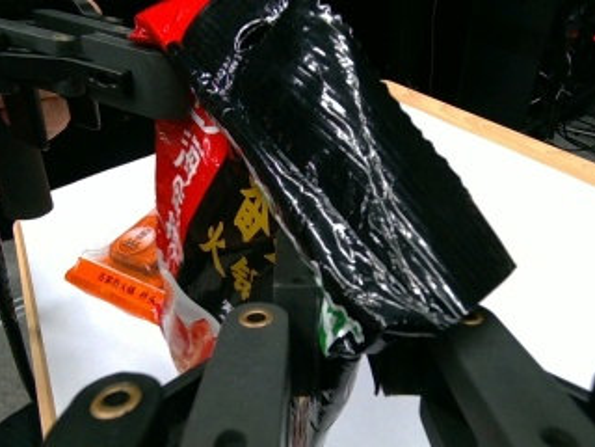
**Question:** Say the depth of the spot at column 194, row 67. (Unit: cm) Answer in a sentence.
**Answer:** The depth is 9.0 centimetres.

**Question:** Estimate how far the spot at column 186, row 397 lies from the spot at column 6, row 148 in the physical scene. (Unit: cm) Answer in a sentence.
**Answer:** It comes to 20.0 centimetres.

**Question:** Judge whether the spot at column 458, row 356 lies more than 14 centimetres away from the camera.
**Answer:** no

**Question:** What's farther from the viewpoint: the spot at column 307, row 112 or the spot at column 6, row 148? Answer in a sentence.
**Answer:** It would be the spot at column 6, row 148.

**Question:** Check whether the distance from the camera to the spot at column 77, row 375 is below 13 centimetres.
**Answer:** no

